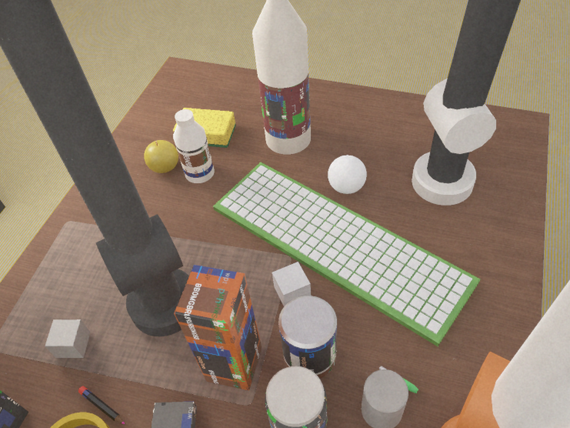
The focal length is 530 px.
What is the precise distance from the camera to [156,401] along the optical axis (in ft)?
2.391

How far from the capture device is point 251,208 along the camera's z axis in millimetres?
912

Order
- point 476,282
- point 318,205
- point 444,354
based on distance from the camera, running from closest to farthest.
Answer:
point 444,354 < point 476,282 < point 318,205

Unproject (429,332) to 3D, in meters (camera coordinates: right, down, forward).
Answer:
(0.205, 0.168, 0.750)

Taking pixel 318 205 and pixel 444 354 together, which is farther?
pixel 318 205

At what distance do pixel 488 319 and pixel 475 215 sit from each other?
7.71 inches

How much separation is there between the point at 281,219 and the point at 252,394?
0.294 meters

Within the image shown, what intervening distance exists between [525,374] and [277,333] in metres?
0.448

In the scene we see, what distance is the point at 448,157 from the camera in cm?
84.9

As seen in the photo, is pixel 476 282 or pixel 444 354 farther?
pixel 476 282

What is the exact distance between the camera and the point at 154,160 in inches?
37.84

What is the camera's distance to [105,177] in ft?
1.974

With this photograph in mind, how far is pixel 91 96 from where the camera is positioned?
1.867 ft

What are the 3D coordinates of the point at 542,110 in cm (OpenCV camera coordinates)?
(94.1, -37.8, 194.0)

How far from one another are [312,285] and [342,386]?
0.165 m

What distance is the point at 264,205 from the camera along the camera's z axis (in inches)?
35.96

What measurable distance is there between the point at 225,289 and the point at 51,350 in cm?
32.5

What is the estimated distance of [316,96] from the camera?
1.113m

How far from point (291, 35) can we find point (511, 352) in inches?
22.32

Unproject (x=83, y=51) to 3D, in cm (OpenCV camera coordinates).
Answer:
(-89.0, -71.5, 236.7)

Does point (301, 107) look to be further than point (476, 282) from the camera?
Yes

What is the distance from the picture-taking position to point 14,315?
828 millimetres

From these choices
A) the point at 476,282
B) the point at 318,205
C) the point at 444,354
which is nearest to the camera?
the point at 444,354
